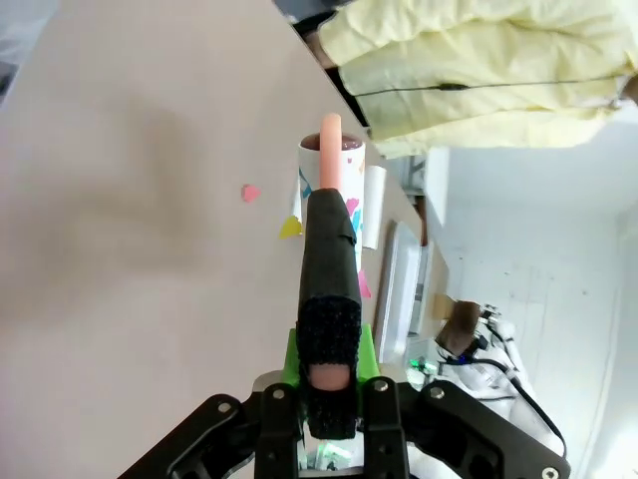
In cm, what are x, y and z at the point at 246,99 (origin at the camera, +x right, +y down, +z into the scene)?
(-8.3, -16.5, 34.4)

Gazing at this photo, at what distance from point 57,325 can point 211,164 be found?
0.194 meters

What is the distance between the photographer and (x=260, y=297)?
0.406m

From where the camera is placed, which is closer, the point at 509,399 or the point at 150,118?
the point at 150,118

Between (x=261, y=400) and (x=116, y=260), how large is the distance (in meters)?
0.191

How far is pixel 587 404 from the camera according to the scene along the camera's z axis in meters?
2.966

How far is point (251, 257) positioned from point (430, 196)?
47.54 inches

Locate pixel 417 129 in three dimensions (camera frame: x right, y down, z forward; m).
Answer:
(0.220, -0.311, 0.812)

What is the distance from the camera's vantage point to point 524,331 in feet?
11.432

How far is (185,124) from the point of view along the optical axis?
277mm

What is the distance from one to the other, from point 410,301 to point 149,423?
92.1 centimetres

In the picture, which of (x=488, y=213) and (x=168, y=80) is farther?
(x=488, y=213)

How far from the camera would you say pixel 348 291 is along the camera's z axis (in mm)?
108

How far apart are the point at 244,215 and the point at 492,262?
13.035 ft

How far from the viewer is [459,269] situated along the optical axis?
395.8cm

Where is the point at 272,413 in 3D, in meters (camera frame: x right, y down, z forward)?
(-0.015, 0.045, 0.097)

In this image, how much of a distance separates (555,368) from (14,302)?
13.948 feet

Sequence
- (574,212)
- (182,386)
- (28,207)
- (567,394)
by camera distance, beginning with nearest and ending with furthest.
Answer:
(28,207) < (182,386) < (567,394) < (574,212)

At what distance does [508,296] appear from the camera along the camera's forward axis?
364.4 cm

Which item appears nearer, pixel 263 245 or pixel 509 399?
pixel 263 245

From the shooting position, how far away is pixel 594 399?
293.9cm

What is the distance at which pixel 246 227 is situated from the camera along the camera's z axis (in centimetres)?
37.2

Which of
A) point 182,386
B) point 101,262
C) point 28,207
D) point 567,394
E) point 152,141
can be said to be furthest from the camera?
point 567,394
